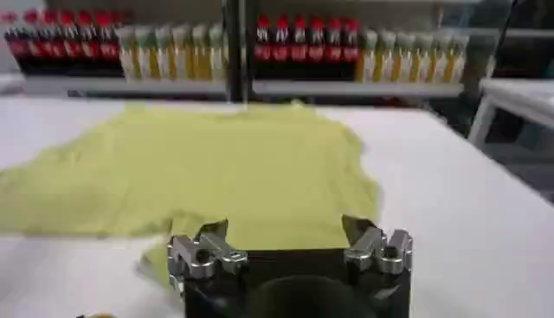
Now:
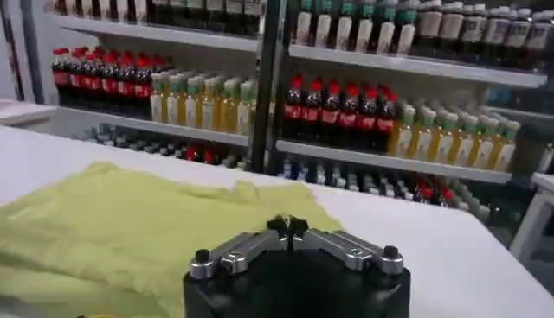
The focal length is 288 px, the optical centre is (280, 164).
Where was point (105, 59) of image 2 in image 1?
[60, 20]
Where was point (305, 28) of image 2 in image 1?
out of view
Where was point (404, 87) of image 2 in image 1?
[365, 17]
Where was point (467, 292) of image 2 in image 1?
[423, 155]
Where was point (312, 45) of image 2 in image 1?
out of view
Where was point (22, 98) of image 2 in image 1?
out of view
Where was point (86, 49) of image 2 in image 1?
[37, 12]
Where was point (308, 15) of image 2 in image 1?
out of view
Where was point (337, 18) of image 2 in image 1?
out of view
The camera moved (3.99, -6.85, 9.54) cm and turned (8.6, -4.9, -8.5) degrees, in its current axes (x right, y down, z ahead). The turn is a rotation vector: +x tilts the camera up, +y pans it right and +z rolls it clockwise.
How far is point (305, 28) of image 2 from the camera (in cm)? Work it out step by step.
Match in image 1: out of view, so can't triangulate
Estimated depth: about 104.3 cm
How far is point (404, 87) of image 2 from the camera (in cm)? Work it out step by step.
Match in image 1: (365, 17)
Lens distortion: small
With the camera's turn undone = (365, 17) rotated by (-8.6, 4.9, 8.5) degrees = (404, 79)
Shift in y = 79 - 87 = -8 px, too small to triangulate
Estimated depth: about 130.5 cm
